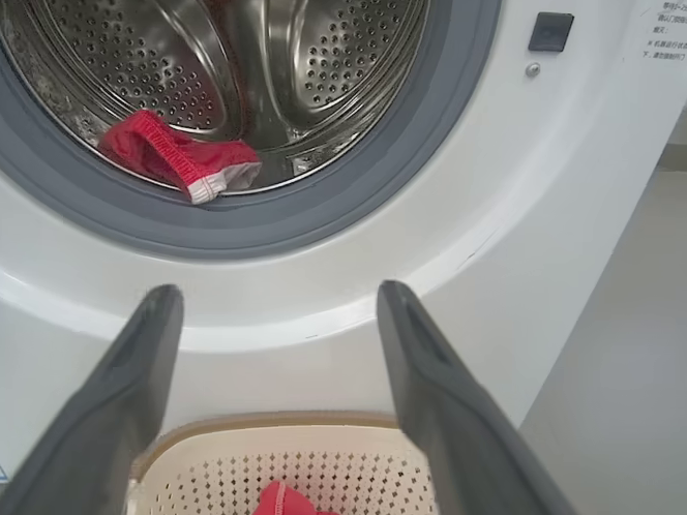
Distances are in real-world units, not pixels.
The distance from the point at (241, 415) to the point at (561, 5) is 14.0 inches.
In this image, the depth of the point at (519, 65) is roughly 11.8 inches.
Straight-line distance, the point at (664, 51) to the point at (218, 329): 12.8 inches.
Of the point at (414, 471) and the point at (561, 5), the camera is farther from the point at (414, 471).
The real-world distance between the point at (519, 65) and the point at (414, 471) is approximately 12.7 inches.
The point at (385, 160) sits 13.2 inches from the camera.
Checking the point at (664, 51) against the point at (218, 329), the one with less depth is the point at (664, 51).
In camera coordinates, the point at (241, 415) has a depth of 16.0 inches.
